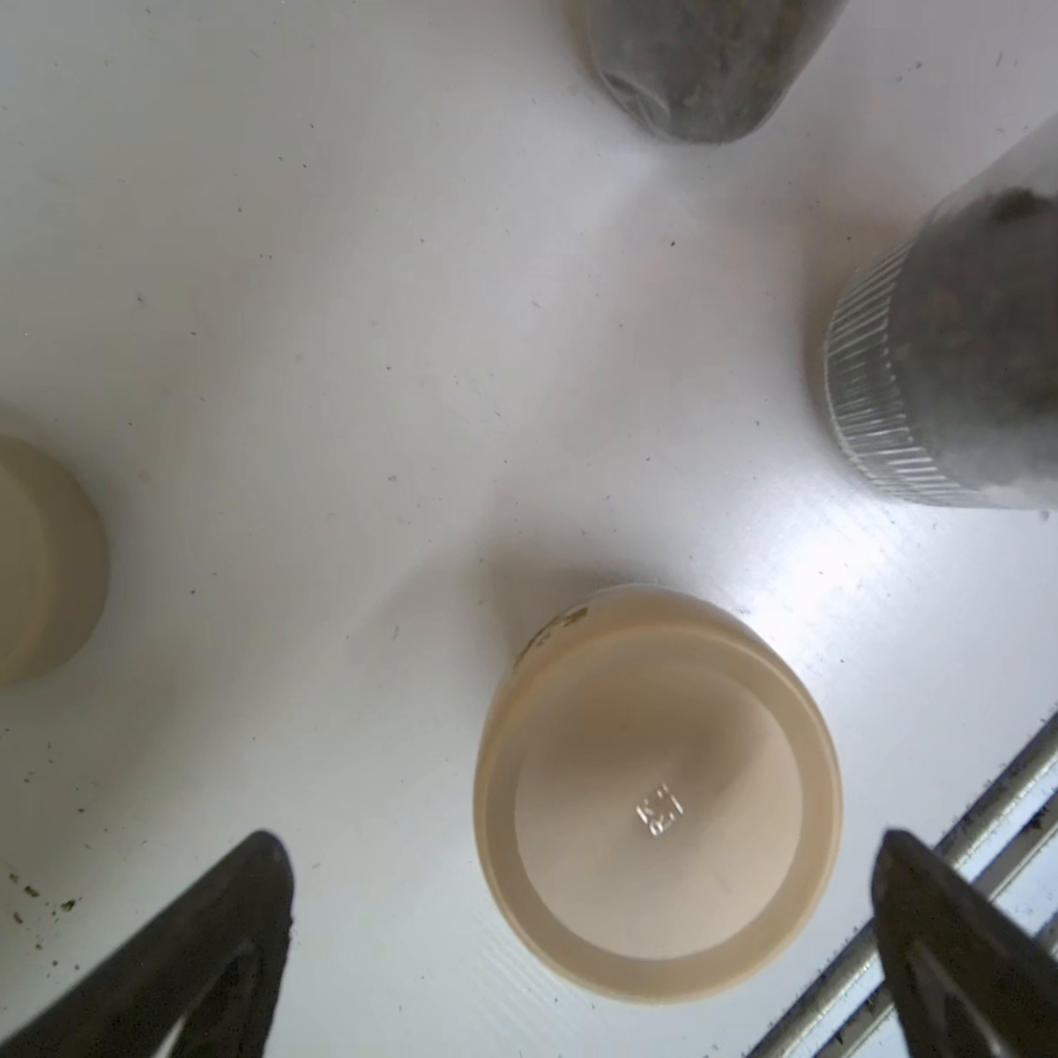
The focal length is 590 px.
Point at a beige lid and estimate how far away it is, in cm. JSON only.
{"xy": [657, 762], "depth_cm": 12.4}
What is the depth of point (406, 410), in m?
0.19
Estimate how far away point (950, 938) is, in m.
0.08
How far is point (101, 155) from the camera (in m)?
0.19
